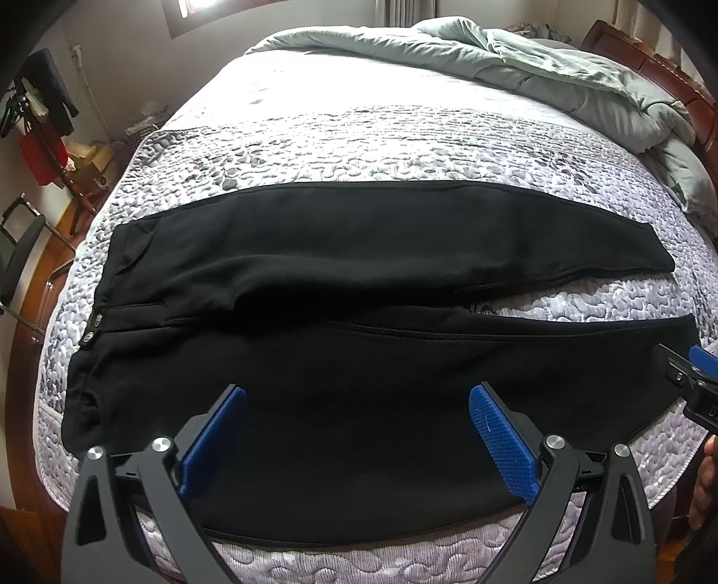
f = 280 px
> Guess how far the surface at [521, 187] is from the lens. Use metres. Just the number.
0.311
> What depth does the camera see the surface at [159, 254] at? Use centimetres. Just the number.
27.2
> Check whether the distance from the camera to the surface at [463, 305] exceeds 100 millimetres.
Yes
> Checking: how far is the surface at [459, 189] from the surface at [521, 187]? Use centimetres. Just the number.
10.6
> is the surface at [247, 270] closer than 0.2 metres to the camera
No
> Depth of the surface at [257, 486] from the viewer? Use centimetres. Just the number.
17.1
